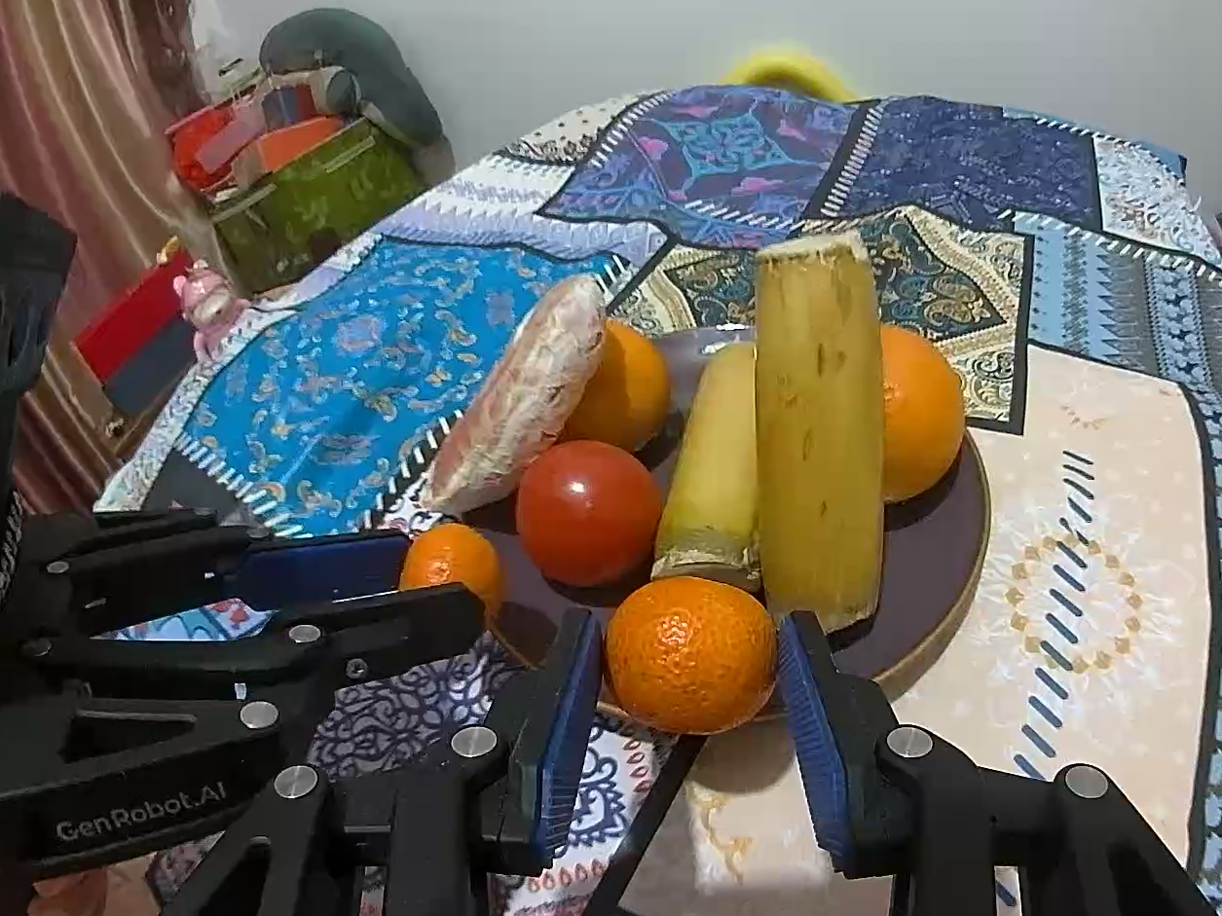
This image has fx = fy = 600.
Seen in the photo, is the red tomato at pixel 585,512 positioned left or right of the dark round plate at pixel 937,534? Left
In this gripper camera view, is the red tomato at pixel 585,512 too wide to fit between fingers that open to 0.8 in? Yes
